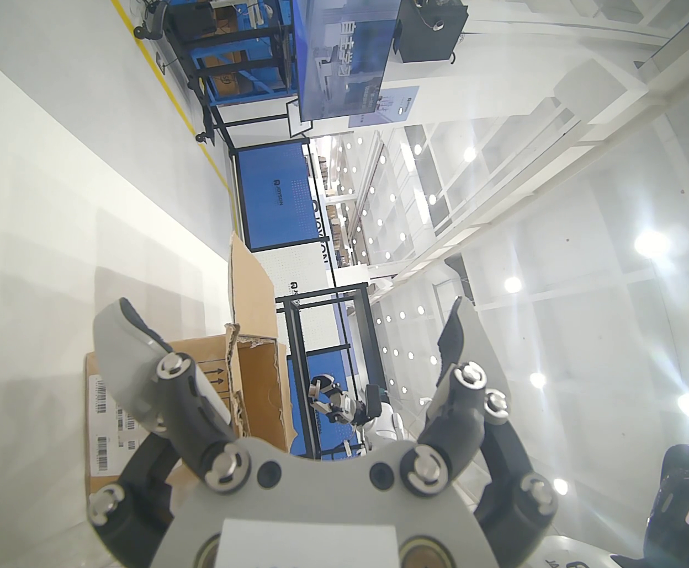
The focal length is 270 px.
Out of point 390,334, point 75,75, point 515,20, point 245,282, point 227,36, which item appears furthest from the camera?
point 390,334

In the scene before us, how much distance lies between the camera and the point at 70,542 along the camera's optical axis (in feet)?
0.58

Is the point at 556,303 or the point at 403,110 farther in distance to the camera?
the point at 556,303

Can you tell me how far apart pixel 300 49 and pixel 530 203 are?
5.17 meters

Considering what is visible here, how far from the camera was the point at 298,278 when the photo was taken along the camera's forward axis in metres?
3.43

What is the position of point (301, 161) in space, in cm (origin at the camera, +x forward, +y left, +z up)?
(373.8, 61.7, 175.3)

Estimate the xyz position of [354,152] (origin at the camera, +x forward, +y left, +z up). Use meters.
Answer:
(5.333, -0.206, 2.648)

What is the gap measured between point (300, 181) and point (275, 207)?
0.50 m

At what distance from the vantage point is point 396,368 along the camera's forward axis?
6.45m

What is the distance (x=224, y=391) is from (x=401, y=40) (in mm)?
3951

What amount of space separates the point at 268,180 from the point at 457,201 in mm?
3710

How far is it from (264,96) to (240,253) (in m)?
3.42

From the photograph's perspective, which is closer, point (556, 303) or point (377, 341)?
point (377, 341)

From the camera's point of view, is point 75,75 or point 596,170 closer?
point 75,75

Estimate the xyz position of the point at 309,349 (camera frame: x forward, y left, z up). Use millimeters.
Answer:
(3278, 439, -819)

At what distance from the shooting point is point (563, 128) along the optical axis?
4.54 metres

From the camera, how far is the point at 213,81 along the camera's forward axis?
2.63 meters

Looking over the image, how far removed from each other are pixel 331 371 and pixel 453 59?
4.20 meters

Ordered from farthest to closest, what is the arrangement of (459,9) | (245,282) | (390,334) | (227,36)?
(390,334)
(459,9)
(227,36)
(245,282)

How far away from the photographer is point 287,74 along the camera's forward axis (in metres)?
2.25

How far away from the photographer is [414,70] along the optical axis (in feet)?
10.64

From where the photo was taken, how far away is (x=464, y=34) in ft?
10.79

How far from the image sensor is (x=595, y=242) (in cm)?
452.6
